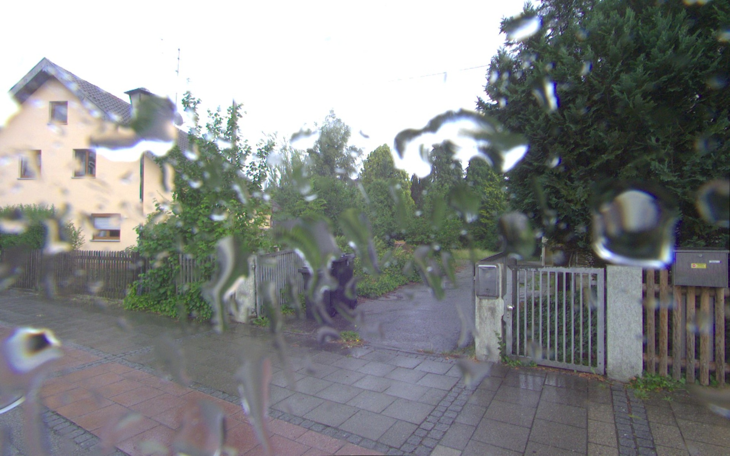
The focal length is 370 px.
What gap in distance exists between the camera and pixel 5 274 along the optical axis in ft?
33.9

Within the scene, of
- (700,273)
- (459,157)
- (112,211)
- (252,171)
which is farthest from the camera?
(459,157)

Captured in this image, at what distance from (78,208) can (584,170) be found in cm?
1885

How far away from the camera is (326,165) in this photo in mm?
42762

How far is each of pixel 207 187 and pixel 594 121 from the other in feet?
20.9

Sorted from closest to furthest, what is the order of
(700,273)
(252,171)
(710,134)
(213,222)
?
(700,273) → (710,134) → (213,222) → (252,171)

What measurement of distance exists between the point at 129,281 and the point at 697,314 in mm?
9173

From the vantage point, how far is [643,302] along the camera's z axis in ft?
11.5

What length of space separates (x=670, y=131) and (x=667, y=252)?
106cm

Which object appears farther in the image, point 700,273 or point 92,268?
point 92,268

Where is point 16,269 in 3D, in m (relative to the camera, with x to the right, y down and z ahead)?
(-9.36, 0.91, 10.02)

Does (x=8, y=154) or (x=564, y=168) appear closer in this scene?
(x=564, y=168)

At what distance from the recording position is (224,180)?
7.08 metres

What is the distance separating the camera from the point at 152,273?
23.7 feet

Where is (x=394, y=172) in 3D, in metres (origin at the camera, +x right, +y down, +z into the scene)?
(2.55, -5.22, 32.54)

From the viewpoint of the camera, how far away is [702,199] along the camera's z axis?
350 centimetres

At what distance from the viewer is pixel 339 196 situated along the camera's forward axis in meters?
14.3

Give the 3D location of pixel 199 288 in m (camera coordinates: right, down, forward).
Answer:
(-2.86, 0.89, 6.44)

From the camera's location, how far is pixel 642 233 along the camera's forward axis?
425 centimetres

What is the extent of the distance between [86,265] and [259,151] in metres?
4.84

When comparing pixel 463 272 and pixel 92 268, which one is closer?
pixel 92 268

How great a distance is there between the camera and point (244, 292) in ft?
20.1

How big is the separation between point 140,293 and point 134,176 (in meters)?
10.3
